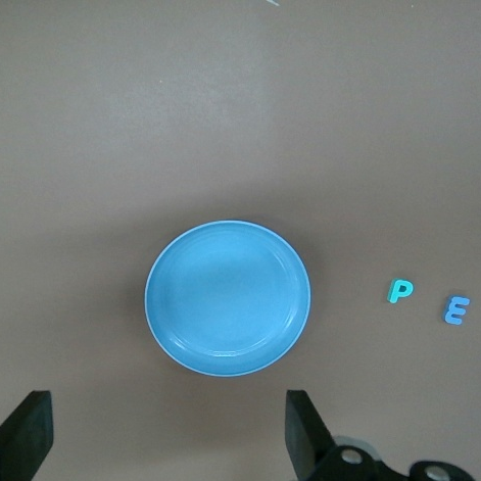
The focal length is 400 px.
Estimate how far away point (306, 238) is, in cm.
48.2
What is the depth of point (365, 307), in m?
0.506
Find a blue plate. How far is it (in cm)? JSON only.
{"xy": [227, 295], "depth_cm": 49.2}
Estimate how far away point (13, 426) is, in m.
0.122
